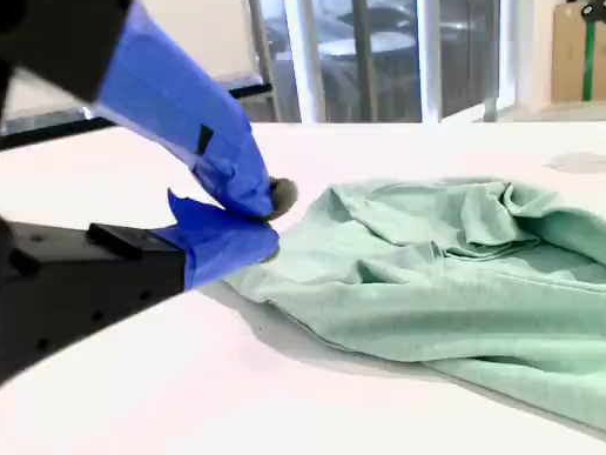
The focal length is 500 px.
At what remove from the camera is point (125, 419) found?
0.607 ft

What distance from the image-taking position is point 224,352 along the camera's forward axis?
0.220 m

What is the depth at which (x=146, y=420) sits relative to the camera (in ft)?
0.600

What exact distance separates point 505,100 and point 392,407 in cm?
263.5

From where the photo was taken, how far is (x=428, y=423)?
0.161 meters

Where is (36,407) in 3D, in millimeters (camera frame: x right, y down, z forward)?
(-101, 76, 201)

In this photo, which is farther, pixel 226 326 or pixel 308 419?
pixel 226 326

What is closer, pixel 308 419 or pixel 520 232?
pixel 308 419

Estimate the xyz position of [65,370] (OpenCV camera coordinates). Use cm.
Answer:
(-10.2, 6.8, 22.3)

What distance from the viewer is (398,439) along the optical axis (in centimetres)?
15.6

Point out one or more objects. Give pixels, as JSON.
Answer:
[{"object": "shirt", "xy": [485, 285]}]

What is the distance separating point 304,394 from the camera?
18.4cm

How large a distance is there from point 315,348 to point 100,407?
3.34 inches

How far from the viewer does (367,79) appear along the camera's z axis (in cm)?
222.4

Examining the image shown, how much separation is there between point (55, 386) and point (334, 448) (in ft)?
0.405

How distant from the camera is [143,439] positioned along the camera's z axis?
0.173 m

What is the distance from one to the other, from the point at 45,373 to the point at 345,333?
131 mm
